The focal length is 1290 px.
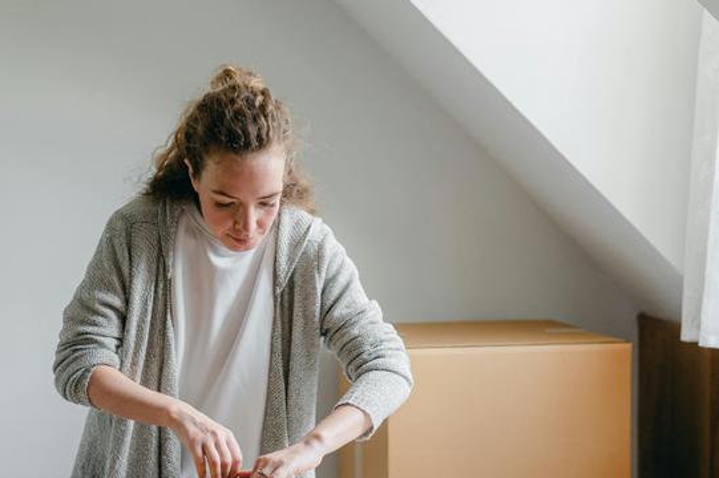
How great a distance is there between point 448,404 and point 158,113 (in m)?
0.96

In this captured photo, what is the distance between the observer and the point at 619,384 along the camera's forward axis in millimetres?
2736

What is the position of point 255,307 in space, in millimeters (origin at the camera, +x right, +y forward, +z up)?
(-156, 1935, -103)

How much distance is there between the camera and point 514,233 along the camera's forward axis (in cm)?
312

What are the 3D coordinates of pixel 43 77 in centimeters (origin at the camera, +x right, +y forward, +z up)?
(-73, 293, 37)

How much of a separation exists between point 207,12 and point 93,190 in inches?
19.2

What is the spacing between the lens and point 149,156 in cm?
296

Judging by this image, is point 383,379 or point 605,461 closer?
point 383,379

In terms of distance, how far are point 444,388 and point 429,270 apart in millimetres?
487

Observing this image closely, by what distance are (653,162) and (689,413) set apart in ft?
2.05

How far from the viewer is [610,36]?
2.54 m

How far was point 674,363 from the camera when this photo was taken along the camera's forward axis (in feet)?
9.75

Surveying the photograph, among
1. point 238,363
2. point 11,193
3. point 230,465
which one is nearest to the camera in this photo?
point 230,465

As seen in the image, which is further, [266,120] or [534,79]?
[534,79]

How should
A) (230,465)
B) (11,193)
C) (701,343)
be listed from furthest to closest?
(11,193), (701,343), (230,465)

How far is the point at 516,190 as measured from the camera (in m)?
3.12

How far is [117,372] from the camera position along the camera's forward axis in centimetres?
177

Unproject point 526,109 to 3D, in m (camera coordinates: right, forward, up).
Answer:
(0.32, 2.51, 0.25)

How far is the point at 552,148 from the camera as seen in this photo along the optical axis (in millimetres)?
2559

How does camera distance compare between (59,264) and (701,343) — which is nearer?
(701,343)

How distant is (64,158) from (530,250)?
1123 millimetres

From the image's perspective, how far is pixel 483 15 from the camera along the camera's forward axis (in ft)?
8.05

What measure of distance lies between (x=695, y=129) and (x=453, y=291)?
819mm
